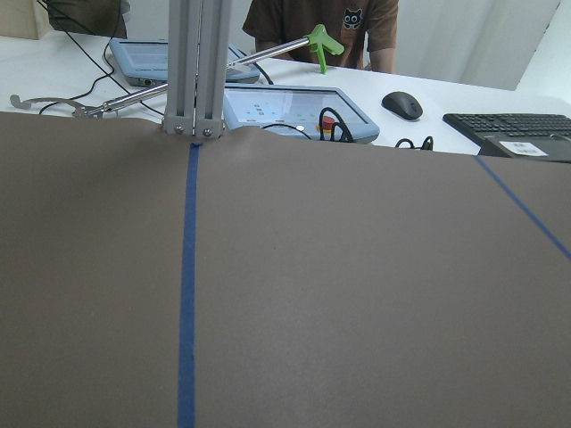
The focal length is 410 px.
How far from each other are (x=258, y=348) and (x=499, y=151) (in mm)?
628

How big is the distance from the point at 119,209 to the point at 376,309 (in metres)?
0.235

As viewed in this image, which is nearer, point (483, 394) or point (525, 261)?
point (483, 394)

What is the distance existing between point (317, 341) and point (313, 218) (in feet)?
0.470

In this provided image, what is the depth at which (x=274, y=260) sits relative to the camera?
0.347 metres

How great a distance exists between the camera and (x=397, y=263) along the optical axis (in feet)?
1.224

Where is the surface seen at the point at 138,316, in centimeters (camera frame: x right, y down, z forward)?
(-9.9, 6.9, 28.0)

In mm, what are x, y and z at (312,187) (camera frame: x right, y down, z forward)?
(30, -30, 449)

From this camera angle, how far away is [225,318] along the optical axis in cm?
29.2

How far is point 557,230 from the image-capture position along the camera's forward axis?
0.468 metres

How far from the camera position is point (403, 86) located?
111.9 centimetres

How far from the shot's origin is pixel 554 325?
0.345m

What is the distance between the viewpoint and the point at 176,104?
0.465 meters

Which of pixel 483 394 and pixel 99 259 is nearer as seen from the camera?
pixel 483 394

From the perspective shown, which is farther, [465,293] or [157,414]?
[465,293]

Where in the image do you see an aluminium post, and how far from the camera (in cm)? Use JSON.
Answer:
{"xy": [194, 67], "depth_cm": 44.4}

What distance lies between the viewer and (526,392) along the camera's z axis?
0.943ft

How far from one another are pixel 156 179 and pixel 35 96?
18.72 inches
